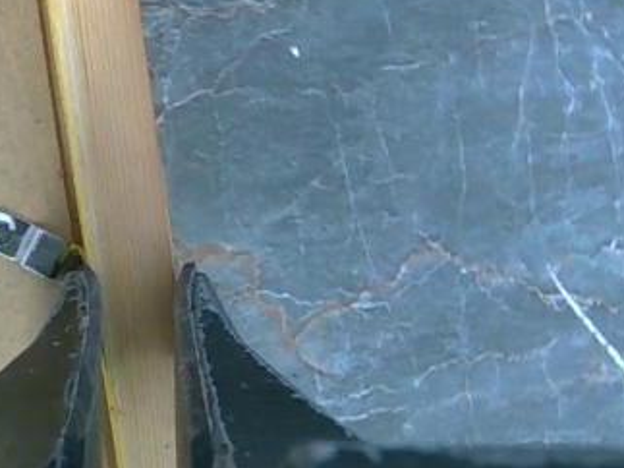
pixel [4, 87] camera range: 143 mm
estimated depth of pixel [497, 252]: 191 mm
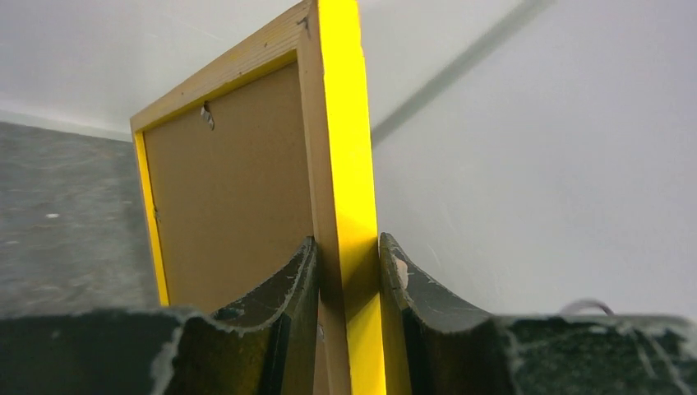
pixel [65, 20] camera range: 449 mm
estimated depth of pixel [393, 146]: 951 mm
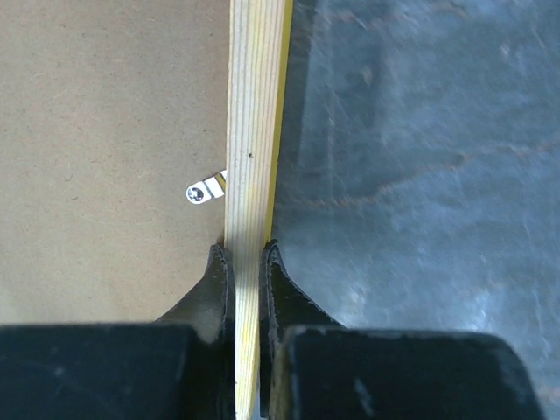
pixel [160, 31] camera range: 118 mm
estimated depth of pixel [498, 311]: 162 mm
